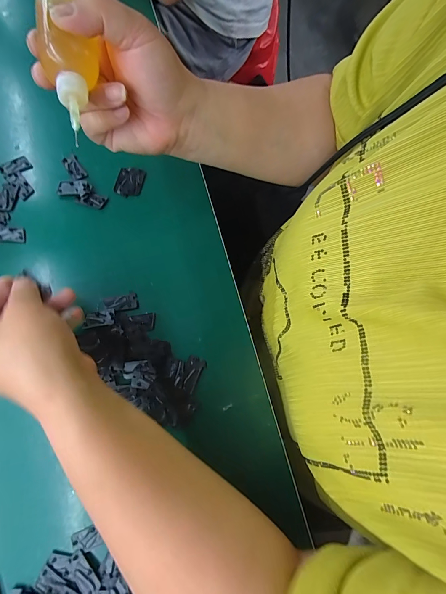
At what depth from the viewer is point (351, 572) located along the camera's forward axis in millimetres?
175

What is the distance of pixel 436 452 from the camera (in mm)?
154

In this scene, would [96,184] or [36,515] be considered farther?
[96,184]

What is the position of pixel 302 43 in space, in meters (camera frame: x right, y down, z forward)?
(0.306, -1.011, 1.326)

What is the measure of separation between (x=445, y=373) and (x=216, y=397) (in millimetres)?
193

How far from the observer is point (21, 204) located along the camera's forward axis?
33.6 cm

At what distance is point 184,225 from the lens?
0.356 meters

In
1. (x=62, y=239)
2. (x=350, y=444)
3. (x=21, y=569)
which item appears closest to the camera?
(x=350, y=444)

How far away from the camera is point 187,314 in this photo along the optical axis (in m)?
0.329

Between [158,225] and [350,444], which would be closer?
[350,444]

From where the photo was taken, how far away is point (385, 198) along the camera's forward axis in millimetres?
206

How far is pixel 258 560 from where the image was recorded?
0.190 metres

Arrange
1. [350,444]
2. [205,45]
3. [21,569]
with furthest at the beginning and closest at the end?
[205,45] > [21,569] > [350,444]

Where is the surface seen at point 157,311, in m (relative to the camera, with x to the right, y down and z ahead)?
(-0.069, 0.015, 0.326)

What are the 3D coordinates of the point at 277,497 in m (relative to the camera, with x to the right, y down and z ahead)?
(0.044, 0.170, 0.274)

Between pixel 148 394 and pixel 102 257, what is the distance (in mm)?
156

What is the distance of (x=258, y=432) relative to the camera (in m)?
0.300

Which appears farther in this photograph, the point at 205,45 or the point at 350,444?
the point at 205,45

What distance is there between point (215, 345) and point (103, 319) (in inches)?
4.53

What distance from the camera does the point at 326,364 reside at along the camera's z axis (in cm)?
21.3

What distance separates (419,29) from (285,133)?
0.386 ft

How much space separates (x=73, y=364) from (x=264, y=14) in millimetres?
763

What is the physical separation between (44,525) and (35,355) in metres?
0.179
